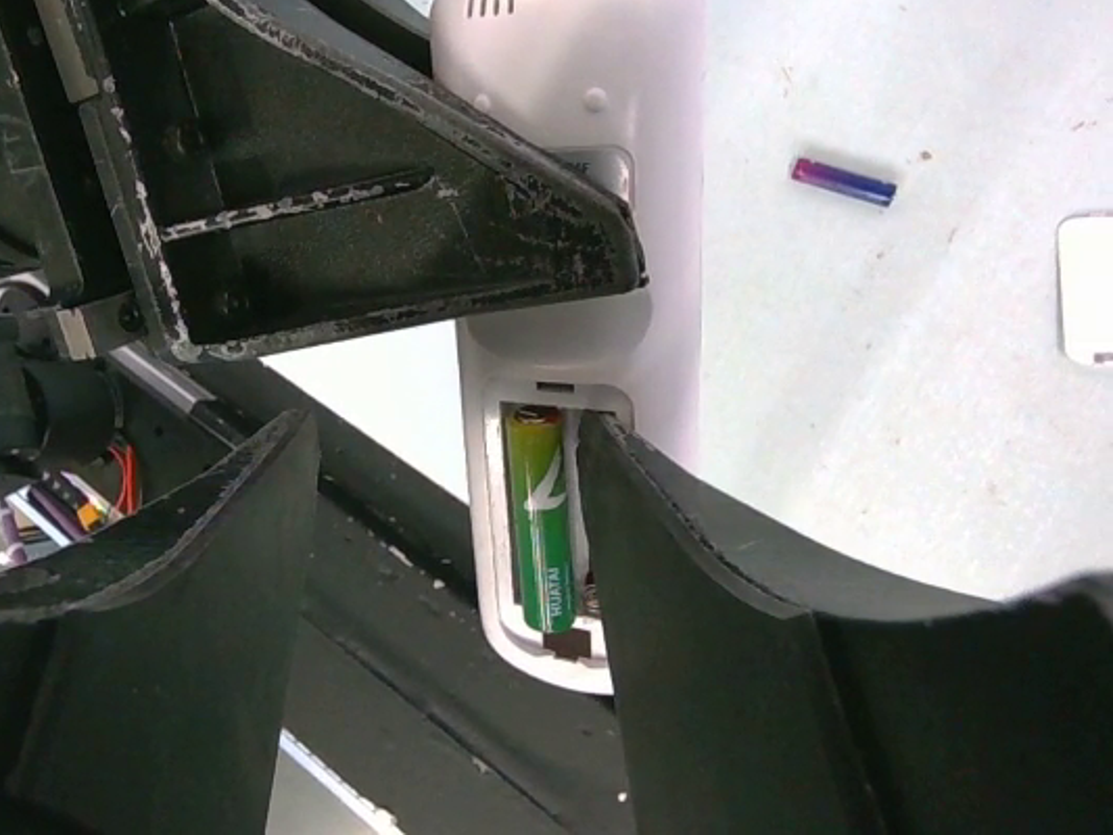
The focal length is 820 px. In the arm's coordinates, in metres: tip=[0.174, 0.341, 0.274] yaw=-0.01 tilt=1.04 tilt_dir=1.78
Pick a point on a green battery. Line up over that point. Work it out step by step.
Green battery: at (535, 449)
Going straight down, the gripper lands at: (464, 431)
Error right in the picture ≈ 0.015 m
Error up in the picture ≈ -0.003 m
Picture right, in the arm's axes = (cos(yaw), sin(yaw)) = (cos(-0.01), sin(-0.01)) = (1.000, -0.010)
Picture up, in the arm's axes = (-sin(yaw), cos(yaw)) = (0.010, 1.000)
Move = error right · picture right + error up · picture up = 0.015 · (1.000, -0.010) + (-0.003) · (0.010, 1.000) = (0.015, -0.003) m
Goal = tip + move = (0.174, 0.341) + (0.015, -0.003) = (0.189, 0.338) m
Distance to move = √(0.015² + (-0.003)²) = 0.015 m
Lined up before moving (within 0.02 m)? 0.015 < 0.02, so yes
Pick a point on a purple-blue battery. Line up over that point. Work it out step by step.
Purple-blue battery: at (809, 172)
Going straight down, the gripper lands at: (464, 431)
Error right in the picture ≈ 0.078 m
Error up in the picture ≈ 0.116 m
Picture right, in the arm's axes = (cos(yaw), sin(yaw)) = (cos(-0.01), sin(-0.01)) = (1.000, -0.010)
Picture up, in the arm's axes = (-sin(yaw), cos(yaw)) = (0.010, 1.000)
Move = error right · picture right + error up · picture up = 0.078 · (1.000, -0.010) + 0.116 · (0.010, 1.000) = (0.079, 0.115) m
Goal = tip + move = (0.174, 0.341) + (0.079, 0.115) = (0.253, 0.456) m
Distance to move = √(0.079² + 0.115²) = 0.140 m
Lined up before moving (within 0.02 m)? 0.140 ≥ 0.02, so no
